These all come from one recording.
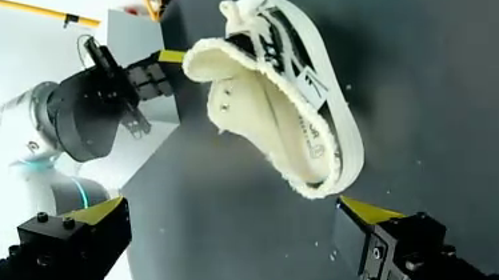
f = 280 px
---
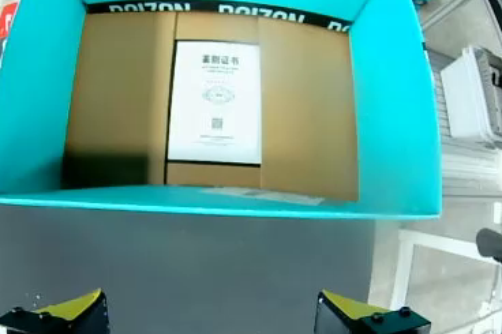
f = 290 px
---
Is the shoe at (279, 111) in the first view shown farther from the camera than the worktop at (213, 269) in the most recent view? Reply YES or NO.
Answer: NO
